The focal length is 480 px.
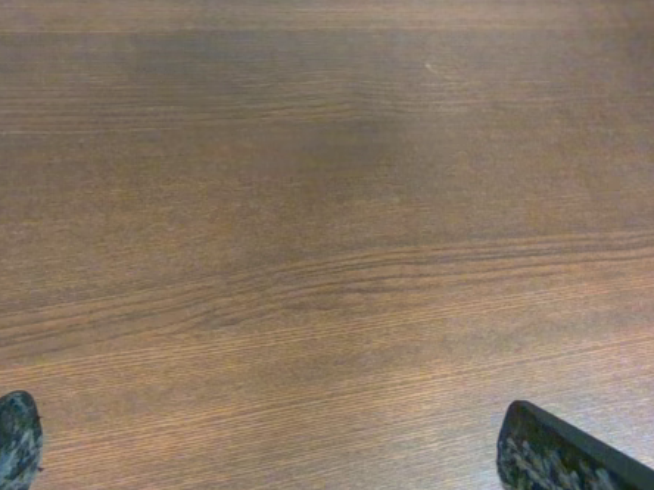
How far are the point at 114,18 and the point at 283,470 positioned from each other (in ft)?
1.325

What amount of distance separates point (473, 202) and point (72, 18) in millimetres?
392

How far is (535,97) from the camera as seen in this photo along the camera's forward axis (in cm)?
51.9

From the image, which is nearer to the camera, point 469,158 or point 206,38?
point 206,38

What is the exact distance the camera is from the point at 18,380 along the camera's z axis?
288 mm

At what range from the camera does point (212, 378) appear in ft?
1.059

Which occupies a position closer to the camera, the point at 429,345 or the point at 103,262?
the point at 103,262

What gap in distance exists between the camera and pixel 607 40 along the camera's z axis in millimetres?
588

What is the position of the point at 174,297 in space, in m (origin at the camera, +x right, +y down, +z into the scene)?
(-0.111, 0.038, 0.337)

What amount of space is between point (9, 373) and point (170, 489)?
128mm

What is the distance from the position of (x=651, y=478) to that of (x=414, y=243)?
345mm

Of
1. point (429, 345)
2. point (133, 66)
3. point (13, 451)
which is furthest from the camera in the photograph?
point (133, 66)

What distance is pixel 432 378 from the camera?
36.8 cm

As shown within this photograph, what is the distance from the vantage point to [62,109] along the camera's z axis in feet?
1.211

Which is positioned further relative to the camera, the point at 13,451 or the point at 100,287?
the point at 100,287

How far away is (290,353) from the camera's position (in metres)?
0.345

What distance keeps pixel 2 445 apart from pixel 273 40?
0.443 metres

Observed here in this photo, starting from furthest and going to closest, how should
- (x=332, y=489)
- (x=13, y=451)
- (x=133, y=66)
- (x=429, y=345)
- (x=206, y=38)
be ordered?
(x=206, y=38), (x=133, y=66), (x=429, y=345), (x=332, y=489), (x=13, y=451)

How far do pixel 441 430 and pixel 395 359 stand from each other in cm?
5.9

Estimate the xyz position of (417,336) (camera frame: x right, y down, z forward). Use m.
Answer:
(0.069, 0.071, 0.378)

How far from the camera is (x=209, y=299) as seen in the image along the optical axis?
1.128ft

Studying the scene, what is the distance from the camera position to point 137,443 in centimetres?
29.5

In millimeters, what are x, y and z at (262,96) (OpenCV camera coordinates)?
(-58, -133, 427)
